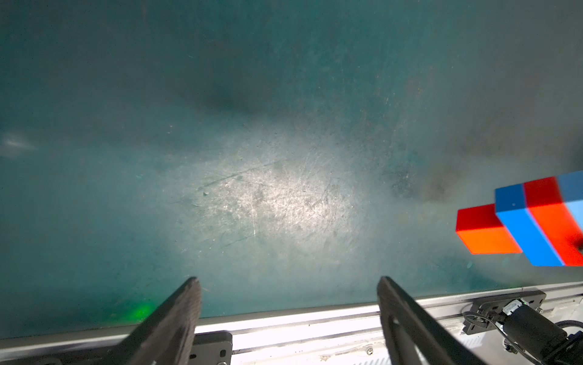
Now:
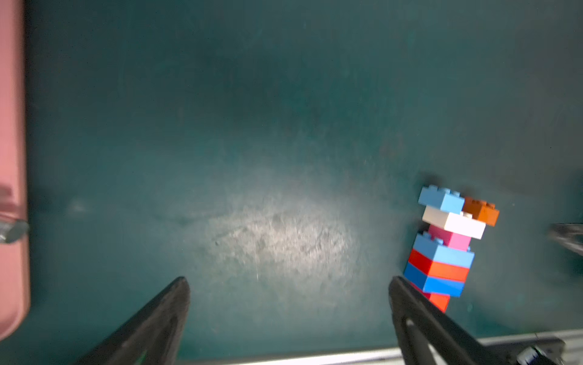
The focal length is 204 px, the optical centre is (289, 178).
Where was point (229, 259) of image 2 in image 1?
[221, 213]
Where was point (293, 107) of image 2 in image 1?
[303, 15]
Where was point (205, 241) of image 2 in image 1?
[190, 190]
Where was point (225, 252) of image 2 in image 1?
[215, 204]
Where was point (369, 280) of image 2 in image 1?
[377, 237]
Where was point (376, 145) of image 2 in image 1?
[403, 79]
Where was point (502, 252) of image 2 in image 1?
hidden
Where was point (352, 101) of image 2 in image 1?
[380, 14]
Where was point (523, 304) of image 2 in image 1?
[519, 261]
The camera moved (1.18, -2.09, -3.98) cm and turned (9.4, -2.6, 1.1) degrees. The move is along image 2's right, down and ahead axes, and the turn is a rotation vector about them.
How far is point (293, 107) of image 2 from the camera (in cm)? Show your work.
Same point in image 1: (303, 15)
Lens distortion: small, but non-square pixels can throw off triangulation
Depth ≈ 21.0 cm
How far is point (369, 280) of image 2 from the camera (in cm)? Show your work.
Same point in image 1: (377, 237)
Lens distortion: small, but non-square pixels can throw off triangulation
Depth ≈ 26.0 cm
